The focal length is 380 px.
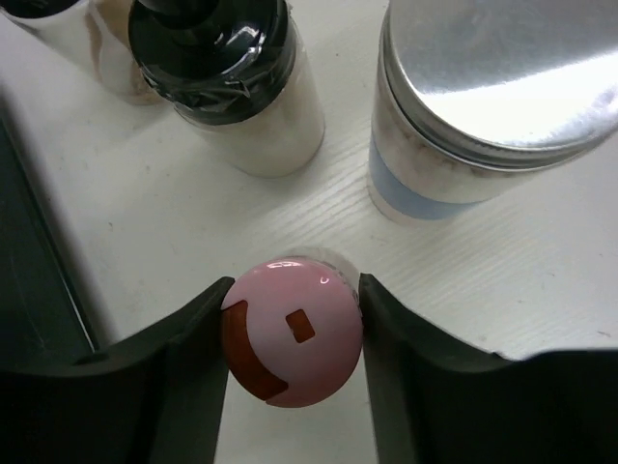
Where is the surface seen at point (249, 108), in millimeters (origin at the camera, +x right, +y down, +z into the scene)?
(-22, -46, 138)

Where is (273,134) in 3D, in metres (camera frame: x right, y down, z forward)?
(-0.016, -0.044, 0.168)

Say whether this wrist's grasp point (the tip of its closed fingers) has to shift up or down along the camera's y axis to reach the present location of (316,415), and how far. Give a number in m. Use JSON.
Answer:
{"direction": "down", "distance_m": 0.085}

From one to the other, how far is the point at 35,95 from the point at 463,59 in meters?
0.293

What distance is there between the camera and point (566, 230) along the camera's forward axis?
0.210 m

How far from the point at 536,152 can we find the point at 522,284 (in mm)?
161

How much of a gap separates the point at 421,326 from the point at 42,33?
0.658ft

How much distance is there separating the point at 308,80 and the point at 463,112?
112 mm

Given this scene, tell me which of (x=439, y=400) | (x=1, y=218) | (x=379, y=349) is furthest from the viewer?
(x=1, y=218)

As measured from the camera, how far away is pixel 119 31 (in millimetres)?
185

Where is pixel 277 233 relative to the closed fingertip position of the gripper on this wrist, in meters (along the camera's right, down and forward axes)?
(-0.015, -0.020, 0.082)

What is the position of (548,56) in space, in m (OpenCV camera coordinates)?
(0.047, -0.035, 0.074)

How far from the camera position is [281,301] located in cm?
11.0

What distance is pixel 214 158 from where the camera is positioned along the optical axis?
240 mm

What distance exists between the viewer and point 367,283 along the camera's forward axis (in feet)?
0.429

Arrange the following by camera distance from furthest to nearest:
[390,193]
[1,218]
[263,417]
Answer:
[1,218]
[263,417]
[390,193]

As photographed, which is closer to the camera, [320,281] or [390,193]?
[320,281]

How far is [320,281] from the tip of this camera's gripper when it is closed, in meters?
0.041

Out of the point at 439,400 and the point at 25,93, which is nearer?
the point at 439,400

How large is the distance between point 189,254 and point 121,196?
61 mm

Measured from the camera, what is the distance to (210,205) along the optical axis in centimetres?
23.8

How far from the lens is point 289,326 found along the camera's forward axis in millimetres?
109

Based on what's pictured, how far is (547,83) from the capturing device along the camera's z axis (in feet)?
0.242

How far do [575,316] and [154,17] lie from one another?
240 mm

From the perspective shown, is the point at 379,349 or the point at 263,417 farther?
the point at 263,417

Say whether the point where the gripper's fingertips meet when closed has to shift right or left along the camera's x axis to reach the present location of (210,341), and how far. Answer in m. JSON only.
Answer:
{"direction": "left", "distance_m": 0.022}

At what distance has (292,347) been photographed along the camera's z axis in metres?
0.109
